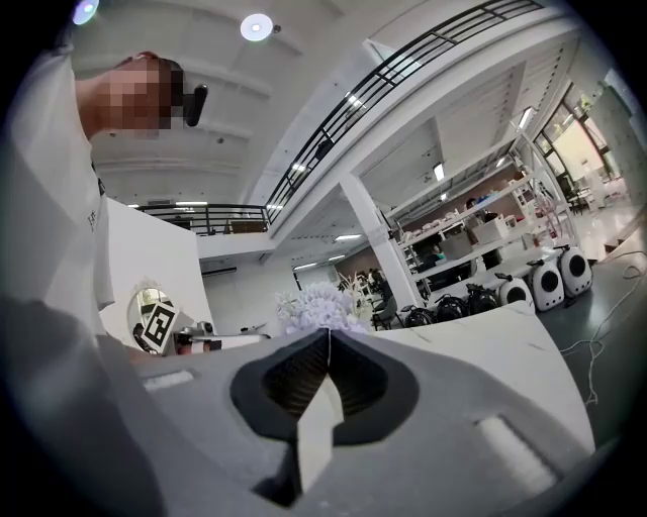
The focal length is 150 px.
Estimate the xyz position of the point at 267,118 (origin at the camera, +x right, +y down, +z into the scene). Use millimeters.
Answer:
(-1763, -4022, 3447)

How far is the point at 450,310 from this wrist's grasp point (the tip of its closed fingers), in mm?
1688

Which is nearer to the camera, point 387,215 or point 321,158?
point 387,215

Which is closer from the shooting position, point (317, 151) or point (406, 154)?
point (406, 154)

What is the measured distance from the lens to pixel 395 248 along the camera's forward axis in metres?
1.755

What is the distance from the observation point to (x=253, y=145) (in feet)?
13.461

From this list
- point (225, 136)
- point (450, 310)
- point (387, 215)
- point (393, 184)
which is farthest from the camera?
point (225, 136)

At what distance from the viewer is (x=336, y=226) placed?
434.5cm

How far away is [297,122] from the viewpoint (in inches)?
158.75

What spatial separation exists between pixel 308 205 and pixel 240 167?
14.836 feet

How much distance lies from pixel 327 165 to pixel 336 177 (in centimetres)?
23.1

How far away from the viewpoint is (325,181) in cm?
225.9

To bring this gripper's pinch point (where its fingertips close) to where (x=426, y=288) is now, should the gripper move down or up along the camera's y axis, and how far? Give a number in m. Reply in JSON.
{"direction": "down", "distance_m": 0.440}

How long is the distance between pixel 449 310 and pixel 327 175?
236.0 cm

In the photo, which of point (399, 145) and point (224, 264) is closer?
point (399, 145)

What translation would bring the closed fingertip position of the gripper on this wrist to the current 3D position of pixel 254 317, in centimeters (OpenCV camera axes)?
(-197.9, 164.2, 366.2)

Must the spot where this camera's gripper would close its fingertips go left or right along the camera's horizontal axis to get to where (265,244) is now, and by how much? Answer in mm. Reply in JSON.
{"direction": "left", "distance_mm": 1488}

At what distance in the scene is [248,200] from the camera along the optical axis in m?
5.102

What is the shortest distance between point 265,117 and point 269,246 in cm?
395.0

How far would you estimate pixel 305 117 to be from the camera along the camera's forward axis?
3.949m

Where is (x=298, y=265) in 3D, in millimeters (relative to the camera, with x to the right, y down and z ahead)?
(-984, 335, 5194)

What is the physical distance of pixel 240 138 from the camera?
3912 millimetres

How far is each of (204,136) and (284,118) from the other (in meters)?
2.604

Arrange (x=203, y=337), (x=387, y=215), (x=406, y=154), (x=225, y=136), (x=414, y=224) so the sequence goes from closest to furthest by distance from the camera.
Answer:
1. (x=203, y=337)
2. (x=387, y=215)
3. (x=406, y=154)
4. (x=225, y=136)
5. (x=414, y=224)

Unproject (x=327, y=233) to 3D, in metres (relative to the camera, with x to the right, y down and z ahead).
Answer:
(-0.011, -0.646, 4.542)

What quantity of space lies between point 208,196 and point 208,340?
7555mm

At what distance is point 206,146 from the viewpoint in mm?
3511
